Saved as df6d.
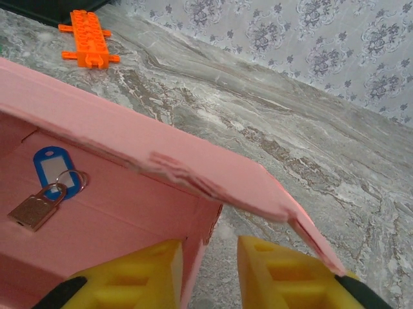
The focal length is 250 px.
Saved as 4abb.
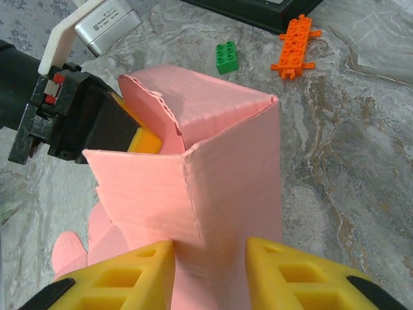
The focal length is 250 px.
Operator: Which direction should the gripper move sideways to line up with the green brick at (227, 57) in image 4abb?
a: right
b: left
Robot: a
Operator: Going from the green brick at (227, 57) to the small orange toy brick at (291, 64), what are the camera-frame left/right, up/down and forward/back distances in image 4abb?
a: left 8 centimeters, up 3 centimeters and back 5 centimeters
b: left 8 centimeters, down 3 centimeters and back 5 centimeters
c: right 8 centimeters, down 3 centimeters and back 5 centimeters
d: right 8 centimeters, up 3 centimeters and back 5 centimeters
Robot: c
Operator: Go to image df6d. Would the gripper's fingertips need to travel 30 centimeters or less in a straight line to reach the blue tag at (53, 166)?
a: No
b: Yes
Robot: b
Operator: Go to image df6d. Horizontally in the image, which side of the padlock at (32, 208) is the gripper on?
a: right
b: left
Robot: a
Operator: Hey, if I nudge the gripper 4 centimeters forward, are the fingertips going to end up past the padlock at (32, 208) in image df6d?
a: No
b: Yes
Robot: a
